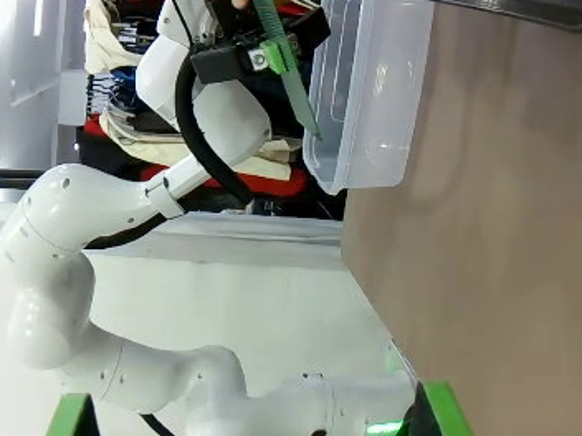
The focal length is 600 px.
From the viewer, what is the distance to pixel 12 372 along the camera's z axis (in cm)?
197.9

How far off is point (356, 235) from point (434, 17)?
40.0 cm

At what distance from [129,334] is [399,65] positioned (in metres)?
1.578

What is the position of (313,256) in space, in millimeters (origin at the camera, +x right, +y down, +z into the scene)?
(80, 138, 2126)

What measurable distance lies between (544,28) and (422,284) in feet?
1.141

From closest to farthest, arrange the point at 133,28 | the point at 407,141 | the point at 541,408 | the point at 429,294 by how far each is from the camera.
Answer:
the point at 541,408, the point at 429,294, the point at 407,141, the point at 133,28

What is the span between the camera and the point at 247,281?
202.2 centimetres

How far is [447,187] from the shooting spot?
670 mm

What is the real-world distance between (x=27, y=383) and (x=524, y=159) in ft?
6.605

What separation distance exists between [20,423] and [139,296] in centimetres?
74.1

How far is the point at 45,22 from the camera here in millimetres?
5130

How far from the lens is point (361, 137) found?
2.422ft

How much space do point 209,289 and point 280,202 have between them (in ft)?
2.057

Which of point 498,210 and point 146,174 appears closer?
point 498,210

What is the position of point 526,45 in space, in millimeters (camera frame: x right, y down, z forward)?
(222, -161, 515)

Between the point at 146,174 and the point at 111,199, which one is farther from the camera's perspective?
the point at 146,174

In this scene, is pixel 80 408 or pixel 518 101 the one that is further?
pixel 518 101

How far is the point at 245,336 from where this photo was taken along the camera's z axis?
2.063 metres

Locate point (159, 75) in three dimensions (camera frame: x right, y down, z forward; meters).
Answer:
(-0.137, -0.152, 0.609)

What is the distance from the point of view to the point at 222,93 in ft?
2.089

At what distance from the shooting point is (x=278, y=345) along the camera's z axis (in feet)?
6.854

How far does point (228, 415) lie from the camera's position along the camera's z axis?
896mm

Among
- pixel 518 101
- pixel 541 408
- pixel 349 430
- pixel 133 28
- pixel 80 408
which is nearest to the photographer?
pixel 80 408
